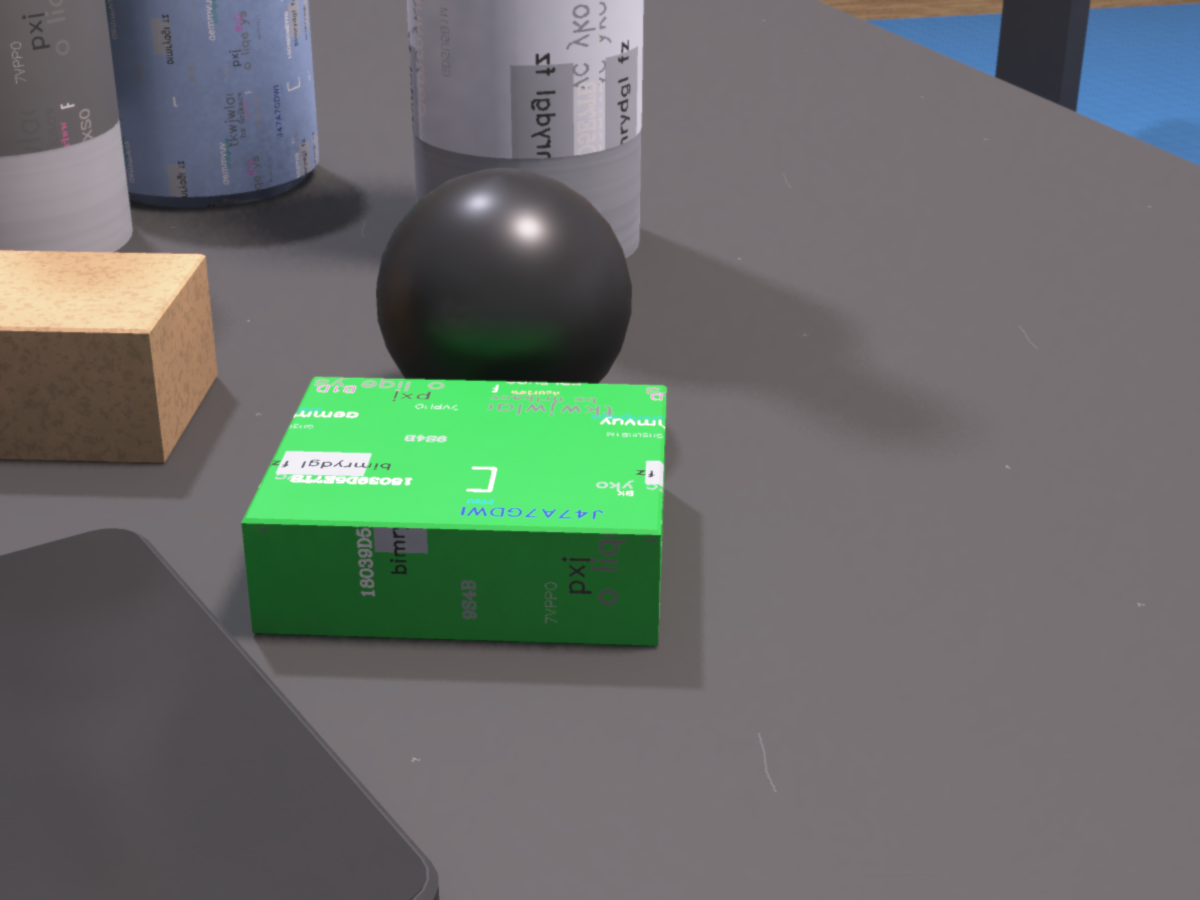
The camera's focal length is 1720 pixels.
1. Give the depth of the ball at pixel (504, 283) relative to the camera. Answer in cm.
Around 41.6 centimetres
2. Give the depth of the box at pixel (463, 513) relative to the camera. Answer in cm.
Around 35.4 centimetres
3. Give the depth of point (1097, 317) relative to the camera. Answer in cm.
Around 52.8 centimetres
4. Give the depth of point (849, 352) relative to the camera. Answer in cm.
Around 50.3 centimetres
5. Give the depth of point (307, 45) relative to the camera. Answer in cm.
Around 62.6 centimetres
